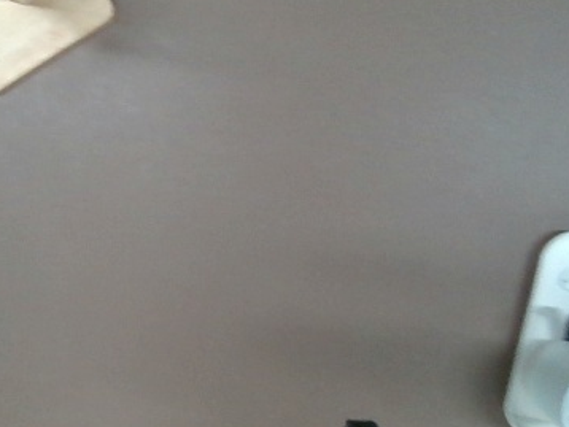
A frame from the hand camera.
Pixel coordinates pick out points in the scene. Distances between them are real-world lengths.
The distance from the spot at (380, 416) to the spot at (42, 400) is 0.36 m.
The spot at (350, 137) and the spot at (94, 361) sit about 0.36 m from each other.
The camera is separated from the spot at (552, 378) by 0.64 m.
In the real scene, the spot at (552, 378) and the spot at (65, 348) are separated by 0.49 m, point to point.
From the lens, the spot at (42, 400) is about 0.64 m away.
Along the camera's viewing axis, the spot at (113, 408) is 0.64 m out.
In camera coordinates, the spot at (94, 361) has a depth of 0.64 m.
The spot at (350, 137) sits 0.64 m from the camera.
